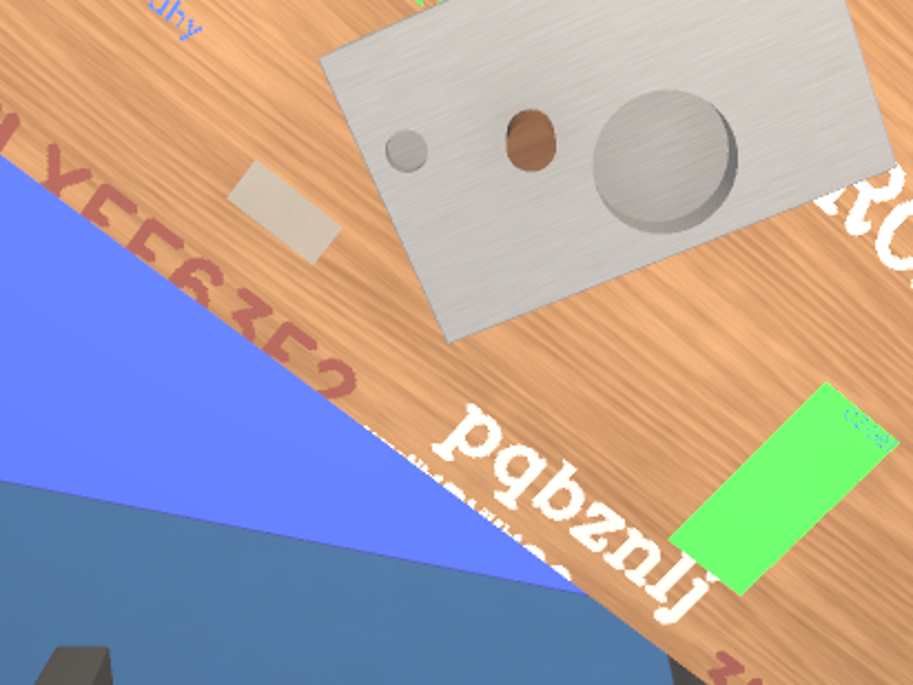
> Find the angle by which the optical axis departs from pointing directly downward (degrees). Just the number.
19
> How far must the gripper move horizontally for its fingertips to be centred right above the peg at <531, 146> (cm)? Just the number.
2.6
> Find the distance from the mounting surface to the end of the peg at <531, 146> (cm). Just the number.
2.5
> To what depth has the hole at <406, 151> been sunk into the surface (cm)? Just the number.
0.8
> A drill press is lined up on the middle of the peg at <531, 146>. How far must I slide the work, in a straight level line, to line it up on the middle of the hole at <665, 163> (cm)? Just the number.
4.2
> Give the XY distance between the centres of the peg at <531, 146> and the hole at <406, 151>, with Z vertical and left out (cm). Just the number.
3.8
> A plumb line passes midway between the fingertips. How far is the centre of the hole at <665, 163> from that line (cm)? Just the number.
4.6
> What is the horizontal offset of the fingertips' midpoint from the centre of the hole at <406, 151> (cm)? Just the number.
4.1
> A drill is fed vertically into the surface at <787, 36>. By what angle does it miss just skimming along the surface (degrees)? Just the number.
90
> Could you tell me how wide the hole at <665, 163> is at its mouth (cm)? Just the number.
4.4
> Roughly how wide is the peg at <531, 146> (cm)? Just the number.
1.4
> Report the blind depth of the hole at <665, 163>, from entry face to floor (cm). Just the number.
1.7
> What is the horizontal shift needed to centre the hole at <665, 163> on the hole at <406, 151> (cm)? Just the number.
7.8
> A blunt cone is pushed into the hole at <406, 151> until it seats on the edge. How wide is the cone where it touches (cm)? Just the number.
1.3
